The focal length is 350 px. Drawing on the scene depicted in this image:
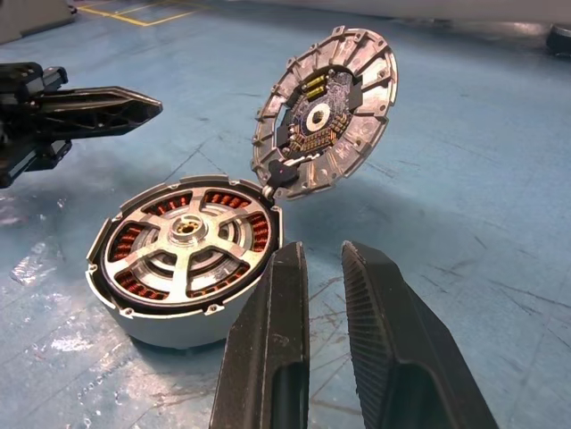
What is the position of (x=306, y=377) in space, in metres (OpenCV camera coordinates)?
(0.004, 0.028, 0.061)

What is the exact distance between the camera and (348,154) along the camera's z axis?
0.529ft

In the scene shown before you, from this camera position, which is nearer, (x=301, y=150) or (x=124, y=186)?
(x=301, y=150)

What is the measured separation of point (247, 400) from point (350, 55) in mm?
167

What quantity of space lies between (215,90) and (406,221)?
28.7cm

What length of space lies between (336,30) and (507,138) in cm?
18.8

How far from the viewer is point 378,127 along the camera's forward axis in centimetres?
15.3

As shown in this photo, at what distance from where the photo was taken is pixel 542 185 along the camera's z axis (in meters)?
0.237

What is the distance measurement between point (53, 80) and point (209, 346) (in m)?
0.203

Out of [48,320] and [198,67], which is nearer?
[48,320]

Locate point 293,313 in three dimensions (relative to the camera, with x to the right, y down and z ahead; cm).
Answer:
(0.2, 1.9, 6.9)

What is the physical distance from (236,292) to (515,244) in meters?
0.160

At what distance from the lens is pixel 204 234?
17.0cm

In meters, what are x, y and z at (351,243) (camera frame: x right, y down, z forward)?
(0.019, 0.007, 0.096)

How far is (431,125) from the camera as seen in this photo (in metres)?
0.310

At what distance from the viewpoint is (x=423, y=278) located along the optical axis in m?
0.186

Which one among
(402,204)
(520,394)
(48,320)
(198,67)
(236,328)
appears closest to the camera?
(236,328)

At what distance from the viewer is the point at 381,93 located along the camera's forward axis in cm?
15.6

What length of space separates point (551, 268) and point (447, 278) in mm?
55

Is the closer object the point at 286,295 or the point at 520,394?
the point at 286,295

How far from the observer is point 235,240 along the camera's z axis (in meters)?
0.173

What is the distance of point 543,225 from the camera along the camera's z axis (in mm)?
209

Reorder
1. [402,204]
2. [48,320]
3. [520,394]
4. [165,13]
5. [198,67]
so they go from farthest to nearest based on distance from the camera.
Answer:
[165,13] → [198,67] → [402,204] → [48,320] → [520,394]
